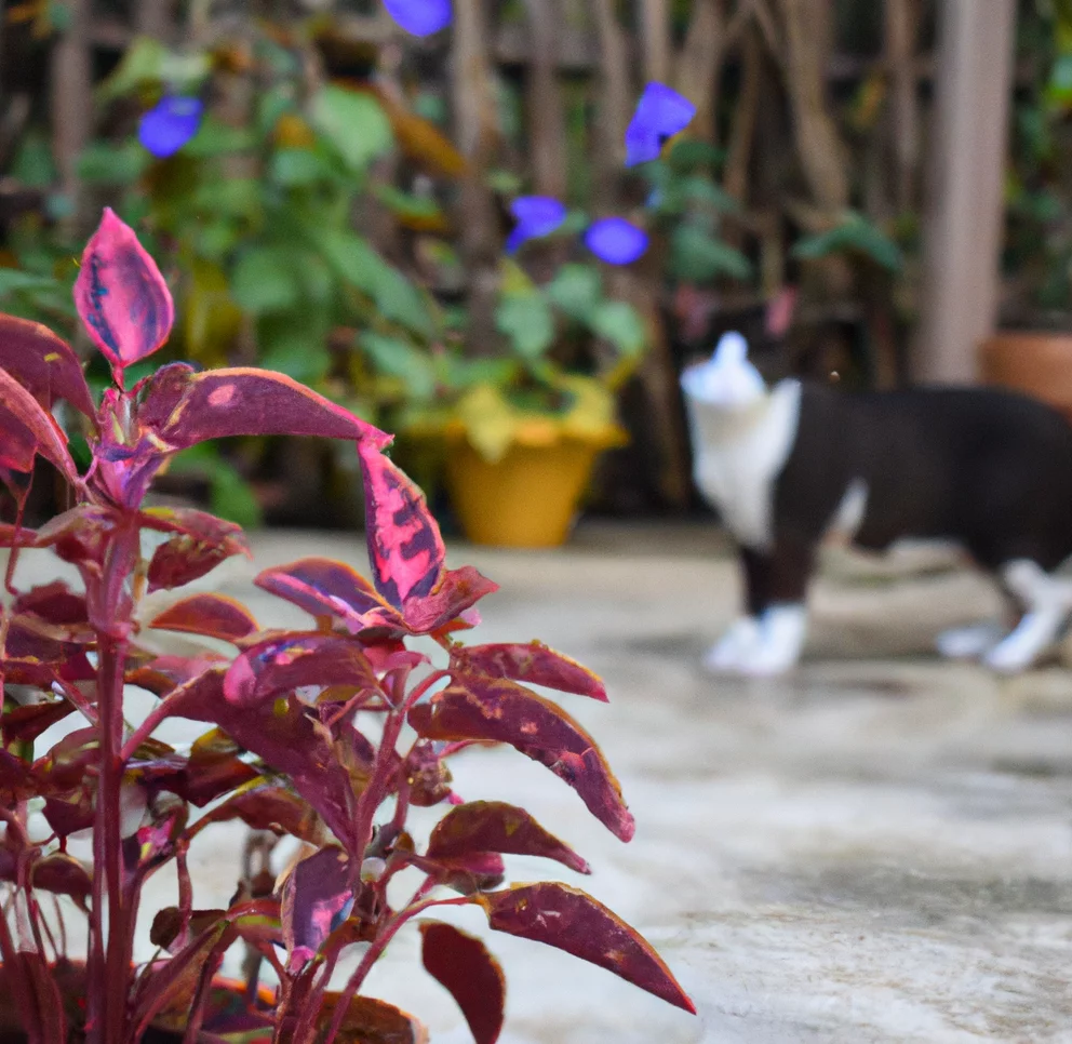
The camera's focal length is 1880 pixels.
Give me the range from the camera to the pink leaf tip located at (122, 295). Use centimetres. around 51.4 centimetres
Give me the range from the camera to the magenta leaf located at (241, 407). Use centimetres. around 50.4 centimetres
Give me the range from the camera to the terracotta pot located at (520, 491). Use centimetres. around 176.6 centimetres
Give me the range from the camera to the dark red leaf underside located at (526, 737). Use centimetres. around 51.0 centimetres
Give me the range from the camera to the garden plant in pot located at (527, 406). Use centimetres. around 177.8 centimetres
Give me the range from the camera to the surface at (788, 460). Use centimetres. around 122.2 centimetres
